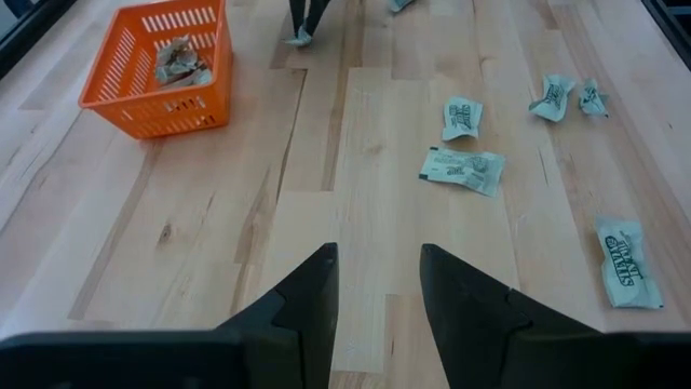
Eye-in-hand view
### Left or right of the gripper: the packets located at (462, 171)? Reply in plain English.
Compared with the jaws, the packets located at (462, 171) is off to the right.

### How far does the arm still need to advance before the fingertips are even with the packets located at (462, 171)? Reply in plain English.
In the pointing direction, the distance still to close between the jaws and the packets located at (462, 171) is 0.163 m.

